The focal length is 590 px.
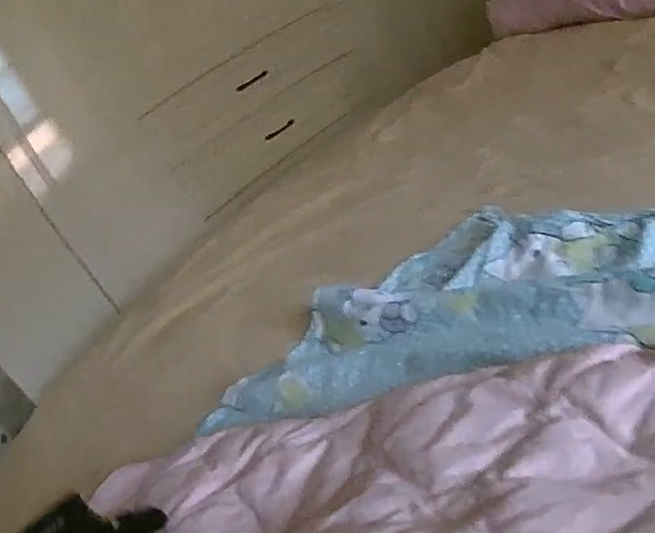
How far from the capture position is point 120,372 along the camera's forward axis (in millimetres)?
731

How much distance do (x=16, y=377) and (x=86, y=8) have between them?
1114mm

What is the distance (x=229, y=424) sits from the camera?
468 millimetres

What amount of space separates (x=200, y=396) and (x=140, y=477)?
0.12 metres

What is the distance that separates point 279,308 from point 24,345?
1386 mm

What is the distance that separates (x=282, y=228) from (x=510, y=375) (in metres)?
0.56

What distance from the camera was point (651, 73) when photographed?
0.71 meters

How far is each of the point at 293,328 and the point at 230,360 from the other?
0.242 ft

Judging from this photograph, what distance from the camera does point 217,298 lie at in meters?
0.73

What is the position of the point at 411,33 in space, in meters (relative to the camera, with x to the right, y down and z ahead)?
(0.275, -0.952, 2.259)

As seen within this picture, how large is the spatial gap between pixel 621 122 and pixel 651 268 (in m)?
0.37

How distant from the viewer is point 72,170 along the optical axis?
168.5cm

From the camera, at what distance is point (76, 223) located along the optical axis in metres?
1.71

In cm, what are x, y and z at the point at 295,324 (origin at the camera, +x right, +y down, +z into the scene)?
(-3.0, 5.4, 56.0)

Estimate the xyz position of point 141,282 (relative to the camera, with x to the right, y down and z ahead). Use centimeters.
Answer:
(-59.5, 2.4, 183.1)

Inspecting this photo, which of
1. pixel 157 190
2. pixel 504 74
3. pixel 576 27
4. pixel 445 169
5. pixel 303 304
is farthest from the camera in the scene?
pixel 157 190

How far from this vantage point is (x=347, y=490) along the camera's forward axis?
291mm

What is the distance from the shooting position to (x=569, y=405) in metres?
0.25

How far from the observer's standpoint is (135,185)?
70.58 inches

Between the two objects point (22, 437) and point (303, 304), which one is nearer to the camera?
point (303, 304)

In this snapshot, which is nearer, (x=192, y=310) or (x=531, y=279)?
(x=531, y=279)

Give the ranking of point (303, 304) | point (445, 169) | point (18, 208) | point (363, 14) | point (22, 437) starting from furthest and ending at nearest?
point (363, 14)
point (18, 208)
point (22, 437)
point (445, 169)
point (303, 304)

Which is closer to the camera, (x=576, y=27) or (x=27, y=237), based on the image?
(x=576, y=27)
